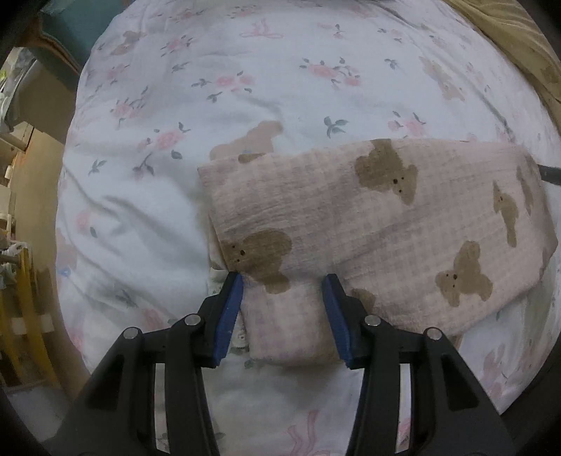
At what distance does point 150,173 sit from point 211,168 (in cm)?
5.4

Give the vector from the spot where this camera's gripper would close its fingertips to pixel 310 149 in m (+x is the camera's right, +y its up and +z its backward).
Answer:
(0.019, 0.085, -0.005)

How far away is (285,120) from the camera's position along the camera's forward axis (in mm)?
140

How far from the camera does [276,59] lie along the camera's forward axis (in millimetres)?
156

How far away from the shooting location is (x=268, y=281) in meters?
0.111

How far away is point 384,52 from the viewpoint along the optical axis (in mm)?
163

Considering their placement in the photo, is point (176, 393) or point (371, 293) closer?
point (176, 393)

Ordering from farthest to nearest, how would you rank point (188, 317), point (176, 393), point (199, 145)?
1. point (199, 145)
2. point (188, 317)
3. point (176, 393)

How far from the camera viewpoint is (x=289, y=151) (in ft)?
0.443

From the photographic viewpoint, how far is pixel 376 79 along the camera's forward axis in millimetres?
153

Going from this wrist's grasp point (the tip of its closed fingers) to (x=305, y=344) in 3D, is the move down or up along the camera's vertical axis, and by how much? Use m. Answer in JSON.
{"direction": "down", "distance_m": 0.028}

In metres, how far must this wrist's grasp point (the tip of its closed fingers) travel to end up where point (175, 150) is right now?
0.115

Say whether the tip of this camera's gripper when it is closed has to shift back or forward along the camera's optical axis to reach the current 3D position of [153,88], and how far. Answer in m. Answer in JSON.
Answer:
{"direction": "forward", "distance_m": 0.021}

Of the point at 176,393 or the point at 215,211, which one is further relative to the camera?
the point at 215,211

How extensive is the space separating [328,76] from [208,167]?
0.131 meters

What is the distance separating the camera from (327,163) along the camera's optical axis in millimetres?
108

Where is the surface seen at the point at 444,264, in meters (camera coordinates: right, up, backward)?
(0.097, -0.024, -0.100)

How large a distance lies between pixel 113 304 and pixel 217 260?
8.6 centimetres

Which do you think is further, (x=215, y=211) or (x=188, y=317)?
(x=215, y=211)

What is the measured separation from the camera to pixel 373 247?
10.7cm

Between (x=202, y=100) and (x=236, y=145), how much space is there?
5.8 centimetres

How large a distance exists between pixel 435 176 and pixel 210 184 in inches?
5.21

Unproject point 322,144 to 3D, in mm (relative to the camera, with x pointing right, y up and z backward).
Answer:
(27, 54, -137)

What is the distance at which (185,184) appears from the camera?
127mm

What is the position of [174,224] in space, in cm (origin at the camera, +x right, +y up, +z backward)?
(-6.6, 0.0, -12.1)

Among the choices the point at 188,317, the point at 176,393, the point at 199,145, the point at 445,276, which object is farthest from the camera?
the point at 199,145
